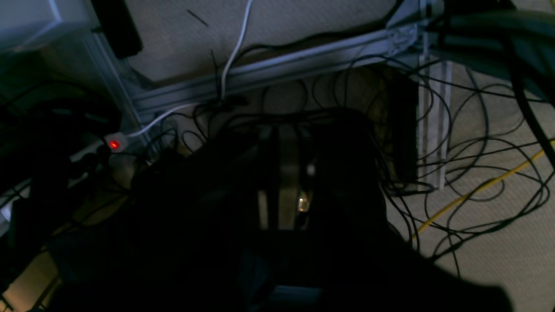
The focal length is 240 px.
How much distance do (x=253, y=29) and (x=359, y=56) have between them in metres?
0.23

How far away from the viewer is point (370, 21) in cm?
42.5

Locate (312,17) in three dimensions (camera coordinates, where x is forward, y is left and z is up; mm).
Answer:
(456, -59, 273)

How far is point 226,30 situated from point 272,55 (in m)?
0.11

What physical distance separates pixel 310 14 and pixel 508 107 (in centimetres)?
46.3

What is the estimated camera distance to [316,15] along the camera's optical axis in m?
0.45

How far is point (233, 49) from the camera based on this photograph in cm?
52.2

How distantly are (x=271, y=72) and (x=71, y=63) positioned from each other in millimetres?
441

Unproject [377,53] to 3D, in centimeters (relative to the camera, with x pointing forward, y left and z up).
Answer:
(43.5, -17.7, 19.4)

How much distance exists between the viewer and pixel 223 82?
53.2 cm

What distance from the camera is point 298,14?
45.9 centimetres

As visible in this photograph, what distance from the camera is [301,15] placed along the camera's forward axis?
1.510 feet

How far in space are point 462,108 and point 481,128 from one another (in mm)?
66

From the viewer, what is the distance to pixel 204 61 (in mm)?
555

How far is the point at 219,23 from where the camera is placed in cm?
50.3

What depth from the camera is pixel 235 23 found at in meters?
0.49

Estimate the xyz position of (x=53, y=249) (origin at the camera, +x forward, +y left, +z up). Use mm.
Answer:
(305, 302, -120)

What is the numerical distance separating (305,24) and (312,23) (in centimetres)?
1.5
